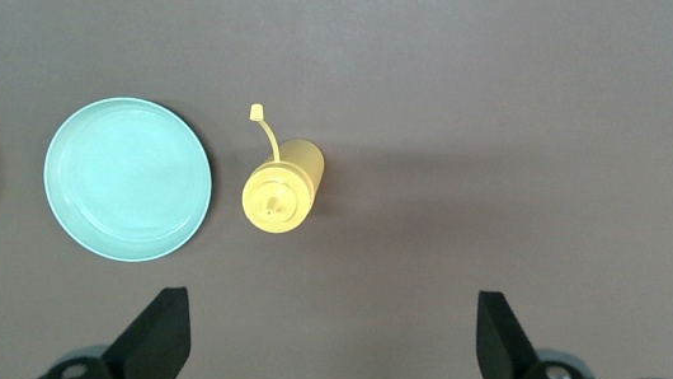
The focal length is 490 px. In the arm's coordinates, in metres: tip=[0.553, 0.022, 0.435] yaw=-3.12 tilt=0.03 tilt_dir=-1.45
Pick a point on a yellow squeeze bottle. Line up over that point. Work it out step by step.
Yellow squeeze bottle: at (281, 188)
Going straight down, the gripper lands at: (359, 141)
Offset right in the image ≈ -0.065 m
Offset up in the image ≈ -0.020 m
Image right, in the arm's axes = (cos(yaw), sin(yaw)) = (cos(-3.12), sin(-3.12)) = (-1.000, -0.022)
Image up, in the arm's axes = (-sin(yaw), cos(yaw)) = (0.022, -1.000)
Move = offset right × image right + offset up × image up = -0.065 × (-1.000, -0.022) + (-0.020) × (0.022, -1.000) = (0.065, 0.021) m
Goal = tip + move = (0.553, 0.022) + (0.065, 0.021) = (0.618, 0.043) m
Distance to move = √(0.065² + 0.021²) = 0.068 m
Lined up before the move (within 0.02 m)? 0.068 ≥ 0.02, so no
